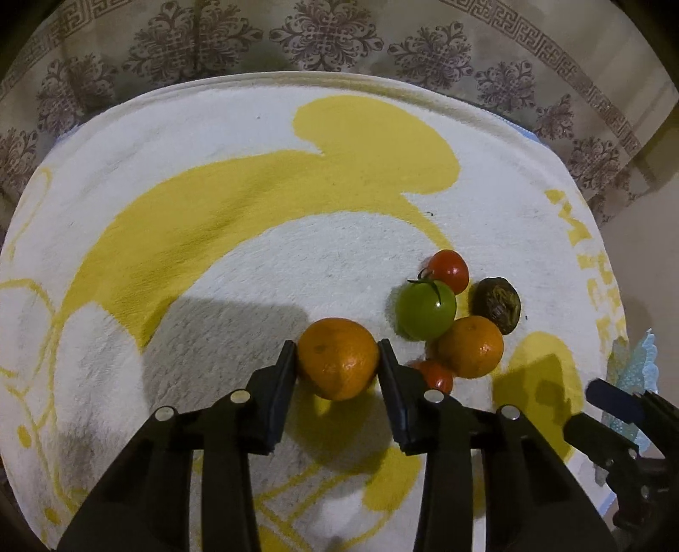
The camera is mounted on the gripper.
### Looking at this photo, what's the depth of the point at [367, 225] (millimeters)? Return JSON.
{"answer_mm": 164}

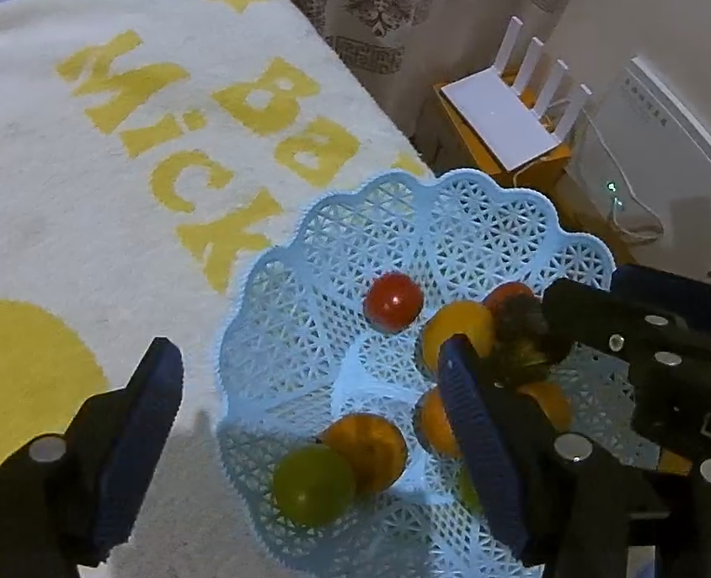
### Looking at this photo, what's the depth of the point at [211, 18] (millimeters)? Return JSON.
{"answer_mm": 337}

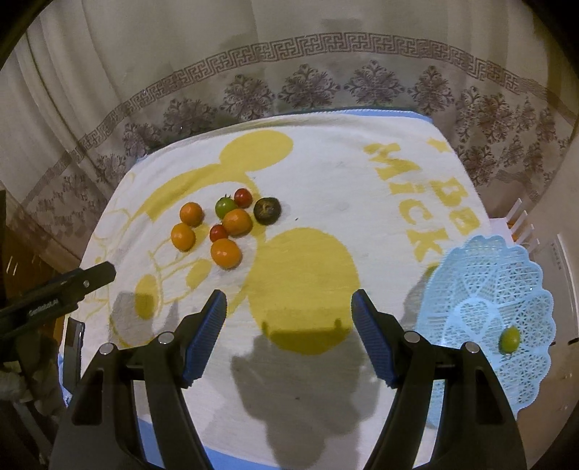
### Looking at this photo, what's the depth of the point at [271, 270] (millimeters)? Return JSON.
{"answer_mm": 274}

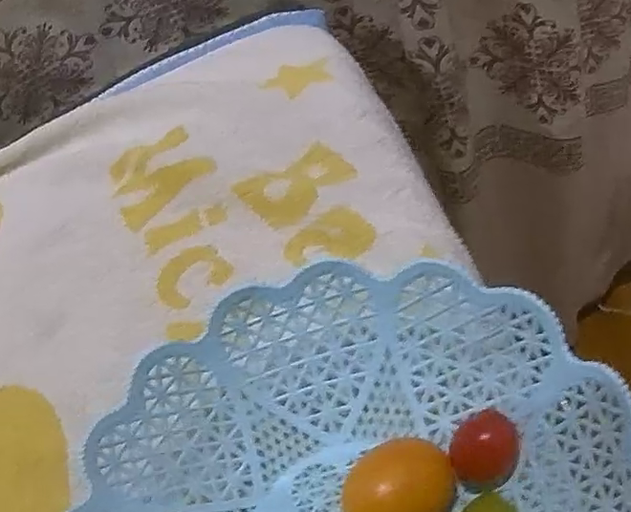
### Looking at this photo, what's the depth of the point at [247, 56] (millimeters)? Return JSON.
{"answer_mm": 467}

